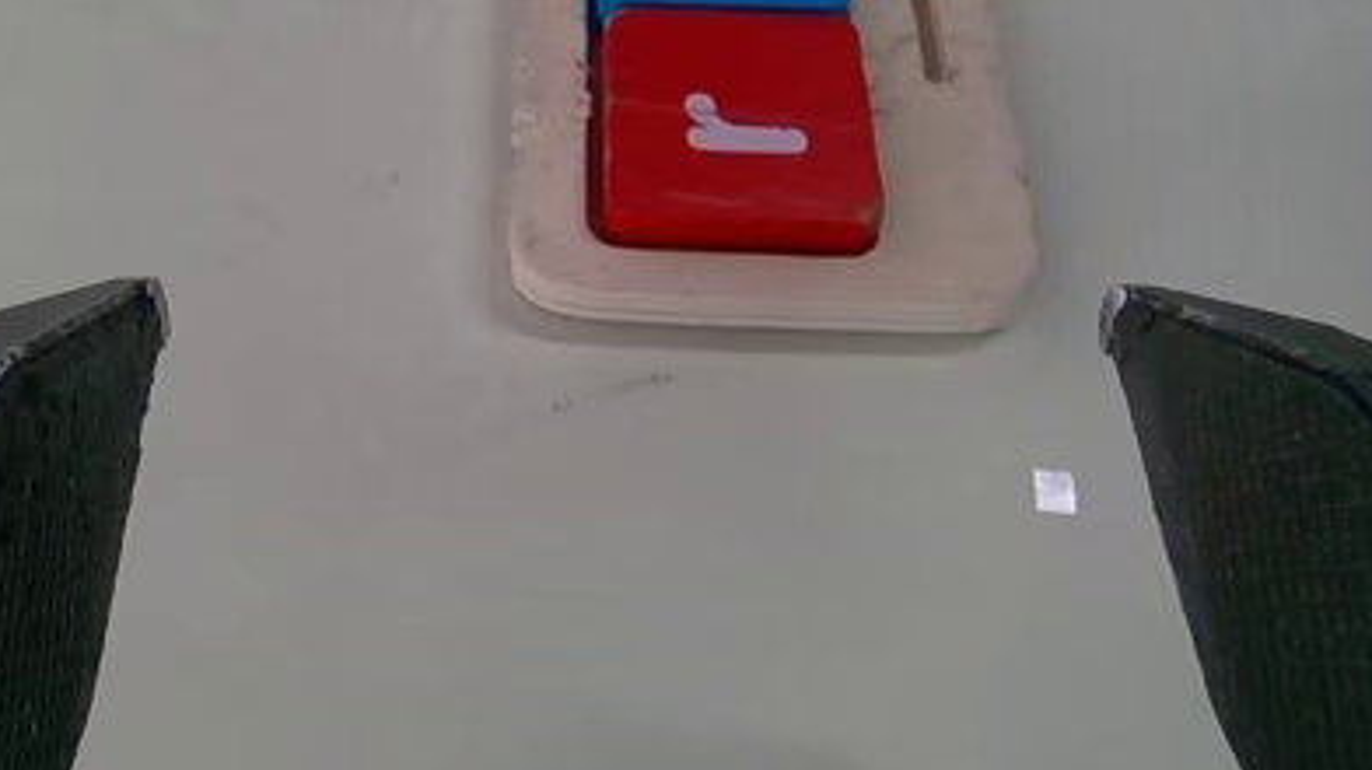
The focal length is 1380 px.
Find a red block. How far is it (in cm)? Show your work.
Pixel: (733, 124)
Edge pixels: (599, 125), (872, 136)
Size in the image = √((872 − 599)² + (136 − 125)²) = 273 px
True size ≈ 3.1 cm
Depth = focal length × true size / size in the image = 1380 × 3.1 / 273 = 15.7 cm
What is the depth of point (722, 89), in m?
0.16
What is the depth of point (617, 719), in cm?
12.6
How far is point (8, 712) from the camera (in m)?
0.07
